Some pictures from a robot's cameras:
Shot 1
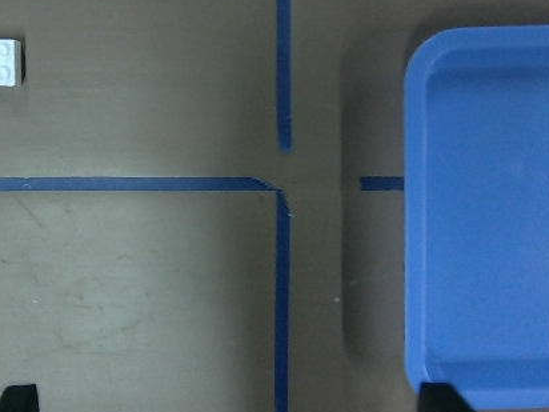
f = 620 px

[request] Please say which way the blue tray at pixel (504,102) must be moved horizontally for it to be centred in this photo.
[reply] Left
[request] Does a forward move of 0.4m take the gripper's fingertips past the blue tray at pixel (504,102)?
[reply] Yes
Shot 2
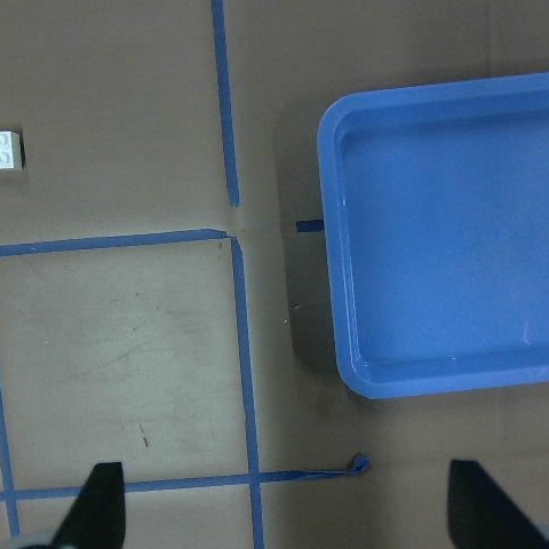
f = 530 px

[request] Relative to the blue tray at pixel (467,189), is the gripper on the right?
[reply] No
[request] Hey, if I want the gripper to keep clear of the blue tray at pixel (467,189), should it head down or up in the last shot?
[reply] Down
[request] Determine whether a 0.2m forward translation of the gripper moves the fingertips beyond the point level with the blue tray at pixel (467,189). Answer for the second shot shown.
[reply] No
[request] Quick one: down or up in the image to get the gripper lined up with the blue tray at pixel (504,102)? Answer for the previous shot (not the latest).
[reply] Up
